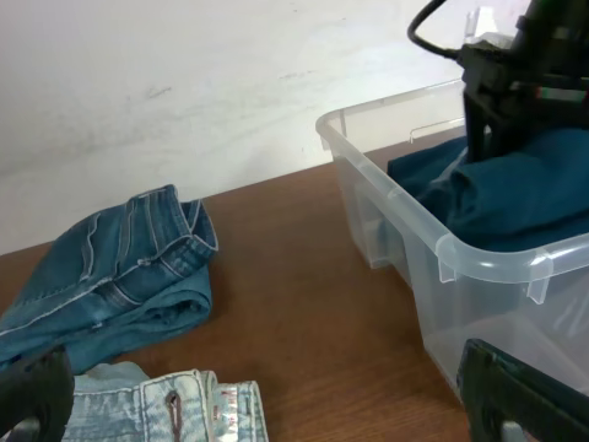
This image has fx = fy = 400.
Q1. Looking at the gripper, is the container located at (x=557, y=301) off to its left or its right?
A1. right

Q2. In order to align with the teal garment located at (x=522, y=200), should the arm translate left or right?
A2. right

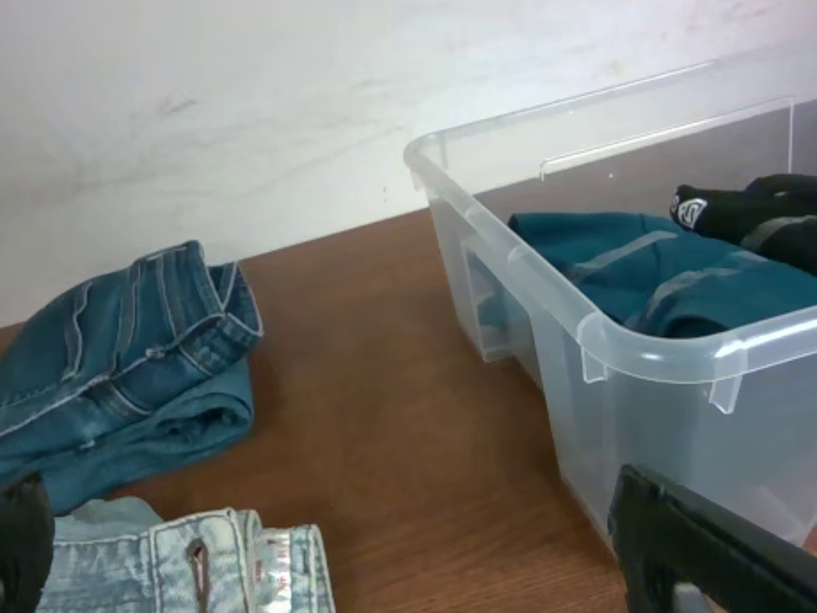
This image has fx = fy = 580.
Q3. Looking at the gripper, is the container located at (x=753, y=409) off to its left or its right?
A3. right

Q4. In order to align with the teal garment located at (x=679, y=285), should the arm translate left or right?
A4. right

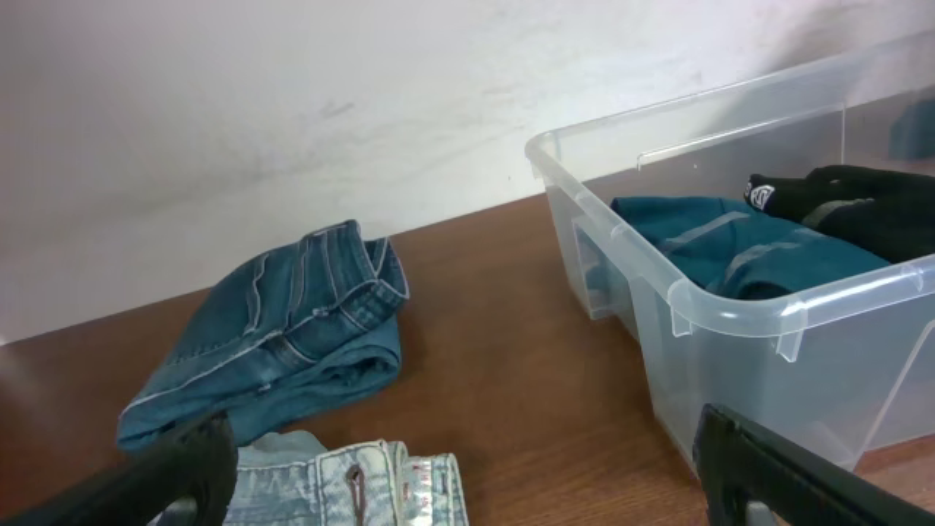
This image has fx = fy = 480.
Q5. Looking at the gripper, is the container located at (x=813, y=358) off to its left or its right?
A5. right

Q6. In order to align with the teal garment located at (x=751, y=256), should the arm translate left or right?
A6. right

